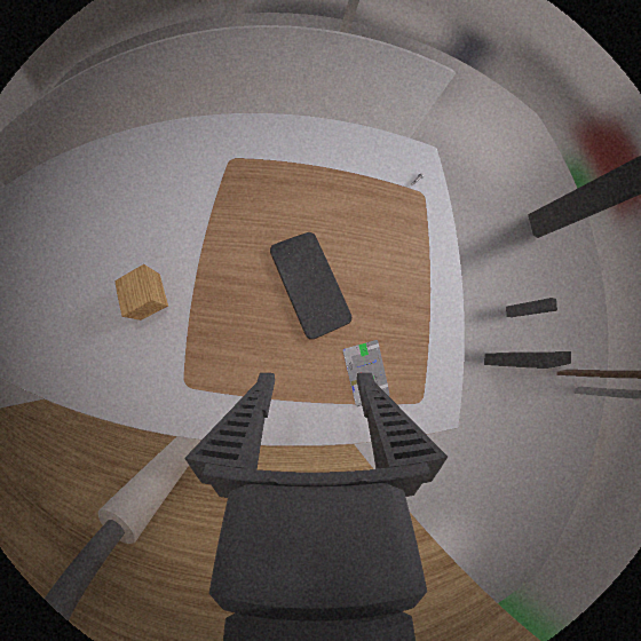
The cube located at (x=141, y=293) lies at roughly 247mm from the camera.
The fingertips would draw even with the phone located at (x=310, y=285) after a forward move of 189mm.
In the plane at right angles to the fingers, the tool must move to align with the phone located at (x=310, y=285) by 7mm left and 5mm up.
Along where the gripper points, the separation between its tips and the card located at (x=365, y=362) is 153mm.
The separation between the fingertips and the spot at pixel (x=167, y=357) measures 252mm.
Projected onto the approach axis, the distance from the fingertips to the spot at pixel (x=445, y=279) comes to 239mm.
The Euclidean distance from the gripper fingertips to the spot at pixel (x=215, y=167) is 382mm.
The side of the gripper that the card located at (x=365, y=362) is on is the right.
